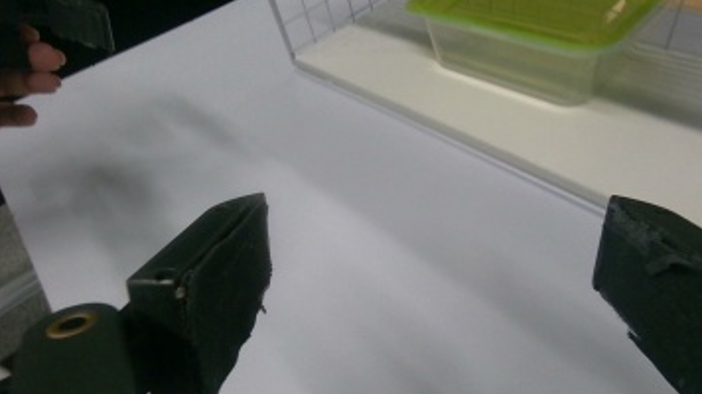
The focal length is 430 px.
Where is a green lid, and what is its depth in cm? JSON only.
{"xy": [572, 8], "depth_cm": 31.5}
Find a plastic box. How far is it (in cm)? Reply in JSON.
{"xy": [539, 44], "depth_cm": 25.4}
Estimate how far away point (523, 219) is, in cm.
24.6
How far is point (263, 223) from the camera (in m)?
0.087
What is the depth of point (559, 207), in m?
0.248
